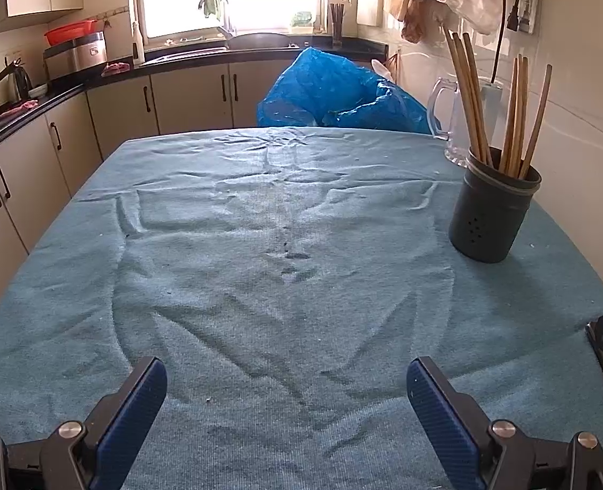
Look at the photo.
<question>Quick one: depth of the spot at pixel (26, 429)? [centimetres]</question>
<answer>about 14 centimetres</answer>
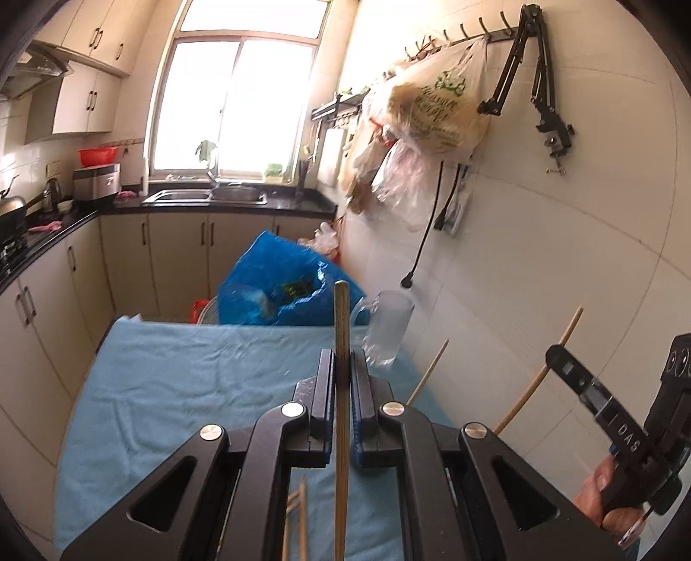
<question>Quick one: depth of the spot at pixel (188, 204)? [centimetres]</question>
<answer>about 119 centimetres</answer>
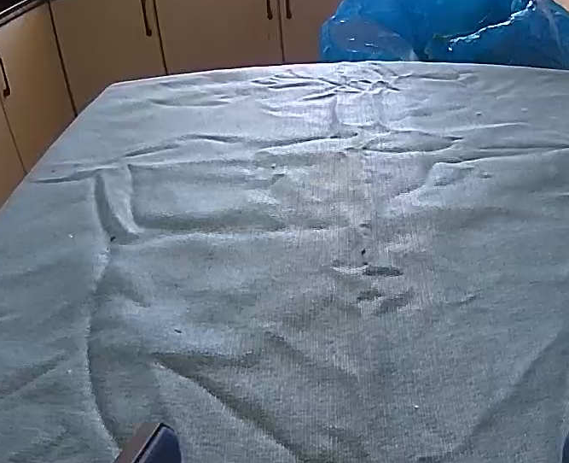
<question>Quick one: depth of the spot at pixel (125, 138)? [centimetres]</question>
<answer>about 48 centimetres</answer>
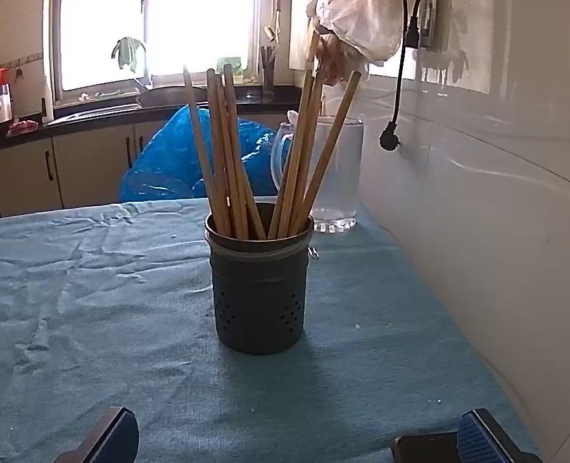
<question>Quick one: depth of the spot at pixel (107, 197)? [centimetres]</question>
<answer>about 152 centimetres</answer>
